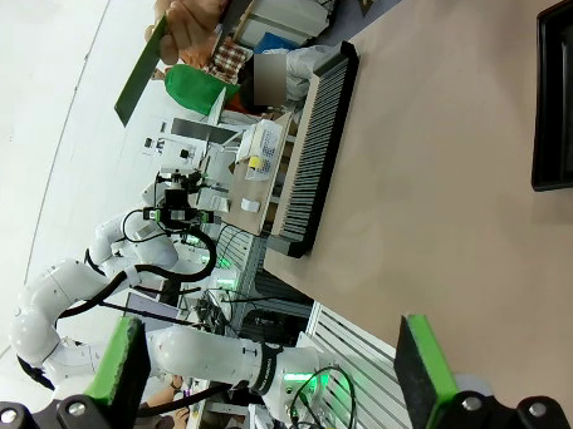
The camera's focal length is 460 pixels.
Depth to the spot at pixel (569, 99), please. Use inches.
Depth: 14in.

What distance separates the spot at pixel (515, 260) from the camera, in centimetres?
It's 41cm away.

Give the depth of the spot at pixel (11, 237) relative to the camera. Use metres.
4.86m, roughly.

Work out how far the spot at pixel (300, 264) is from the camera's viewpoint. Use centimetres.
The depth is 97cm.

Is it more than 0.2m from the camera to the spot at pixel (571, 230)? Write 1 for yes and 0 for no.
1

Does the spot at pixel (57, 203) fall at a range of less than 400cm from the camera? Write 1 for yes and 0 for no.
0

